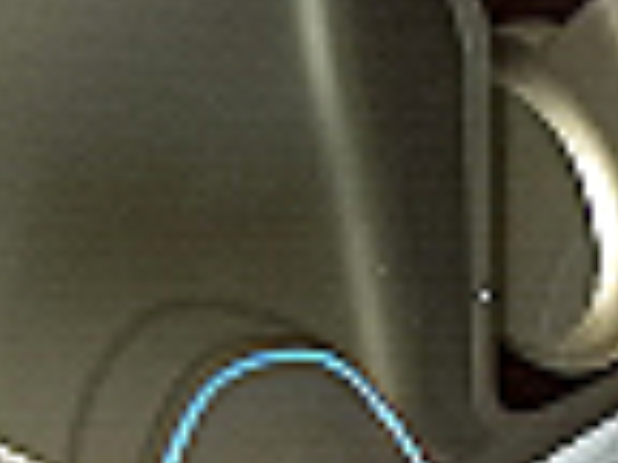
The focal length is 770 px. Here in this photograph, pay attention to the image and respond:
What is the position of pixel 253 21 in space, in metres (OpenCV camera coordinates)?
(-0.016, -0.065, 0.249)

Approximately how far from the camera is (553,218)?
0.247 m

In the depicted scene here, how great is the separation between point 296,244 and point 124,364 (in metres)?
0.070

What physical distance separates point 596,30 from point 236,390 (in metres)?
0.169

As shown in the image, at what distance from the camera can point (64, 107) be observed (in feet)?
0.756

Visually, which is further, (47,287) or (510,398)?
(510,398)

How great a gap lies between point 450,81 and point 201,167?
0.272 feet

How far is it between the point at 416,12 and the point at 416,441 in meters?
0.180

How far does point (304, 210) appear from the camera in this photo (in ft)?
0.890

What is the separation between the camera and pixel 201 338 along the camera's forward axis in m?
0.266

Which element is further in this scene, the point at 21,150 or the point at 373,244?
the point at 373,244

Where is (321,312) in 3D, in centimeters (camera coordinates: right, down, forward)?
(0.5, 3.0, 28.5)

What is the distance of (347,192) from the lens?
0.898 ft

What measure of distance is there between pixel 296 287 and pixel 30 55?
0.112m

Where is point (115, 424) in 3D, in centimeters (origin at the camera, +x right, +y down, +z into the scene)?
(-6.4, 6.5, 25.8)

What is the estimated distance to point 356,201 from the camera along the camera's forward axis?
0.902 ft

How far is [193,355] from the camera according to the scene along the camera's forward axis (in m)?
0.265

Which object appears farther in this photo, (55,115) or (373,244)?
(373,244)

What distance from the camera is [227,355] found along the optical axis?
10.70 inches

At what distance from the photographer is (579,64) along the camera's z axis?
9.45 inches

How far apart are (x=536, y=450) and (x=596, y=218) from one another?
183mm
